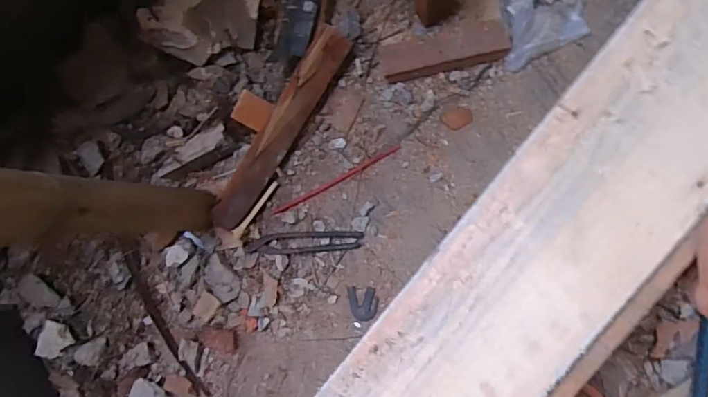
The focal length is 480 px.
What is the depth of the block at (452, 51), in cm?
84.0
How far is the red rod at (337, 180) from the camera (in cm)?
89.5
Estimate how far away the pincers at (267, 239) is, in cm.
88.6
